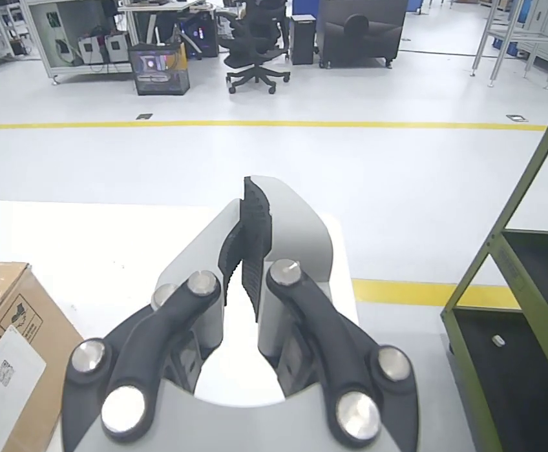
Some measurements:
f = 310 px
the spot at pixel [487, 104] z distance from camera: 2.53 m.
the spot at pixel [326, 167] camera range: 1.84 m.
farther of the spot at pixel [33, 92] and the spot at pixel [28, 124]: The spot at pixel [33, 92].
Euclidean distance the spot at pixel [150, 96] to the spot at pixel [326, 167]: 1.98 m.
